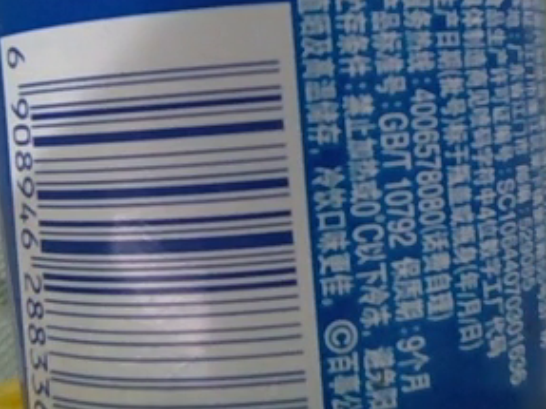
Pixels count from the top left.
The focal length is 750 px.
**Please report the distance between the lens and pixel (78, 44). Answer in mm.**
53 mm

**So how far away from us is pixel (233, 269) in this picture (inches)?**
2.0 in

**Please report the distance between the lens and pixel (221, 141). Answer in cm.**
5.1 cm

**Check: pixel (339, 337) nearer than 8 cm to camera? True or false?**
True

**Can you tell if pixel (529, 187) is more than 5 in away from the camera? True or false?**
False

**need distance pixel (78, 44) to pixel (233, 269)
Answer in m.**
0.019 m

